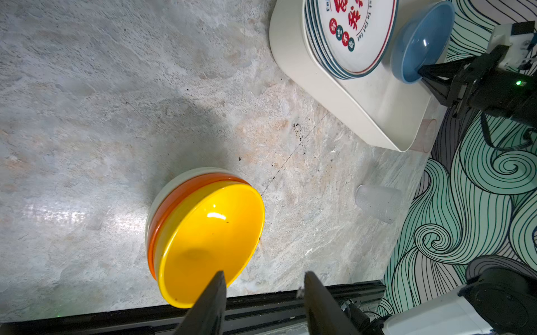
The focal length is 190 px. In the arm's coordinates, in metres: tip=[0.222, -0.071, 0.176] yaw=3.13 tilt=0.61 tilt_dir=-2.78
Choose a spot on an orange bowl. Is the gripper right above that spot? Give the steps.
Orange bowl: at (180, 196)
Spot straight below the gripper: (186, 185)
Error right in the image ~ -0.020 m
Error up in the image ~ 0.019 m, ignoring height (the point only appears below the landing spot because of the viewpoint)
Image right, in the arm's axes = (cos(yaw), sin(yaw)) = (cos(3.13), sin(3.13)) = (-1.000, 0.012)
Image up, in the arm's axes = (-sin(yaw), cos(yaw)) = (-0.012, -1.000)
Move = error right * image right + error up * image up = -0.020 * (-1.000, 0.012) + 0.019 * (-0.012, -1.000) = (0.020, -0.019) m
Target = tip + move = (0.222, -0.071) + (0.020, -0.019) = (0.242, -0.090) m
Length of the move = sqrt(0.020**2 + (-0.019)**2) = 0.028 m
Lined up (within 0.02 m)? 0.028 >= 0.02, so no
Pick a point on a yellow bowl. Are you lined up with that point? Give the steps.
Yellow bowl: at (209, 241)
Spot straight below the gripper: (186, 185)
Error right in the image ~ 0.009 m
Error up in the image ~ -0.049 m
Image right, in the arm's axes = (cos(yaw), sin(yaw)) = (cos(3.13), sin(3.13)) = (-1.000, 0.012)
Image up, in the arm's axes = (-sin(yaw), cos(yaw)) = (-0.012, -1.000)
Move = error right * image right + error up * image up = 0.009 * (-1.000, 0.012) + (-0.049) * (-0.012, -1.000) = (-0.008, 0.049) m
Target = tip + move = (0.222, -0.071) + (-0.008, 0.049) = (0.214, -0.022) m
Length of the move = sqrt((-0.008)**2 + 0.049**2) = 0.050 m
Lined up (within 0.02 m)? 0.050 >= 0.02, so no
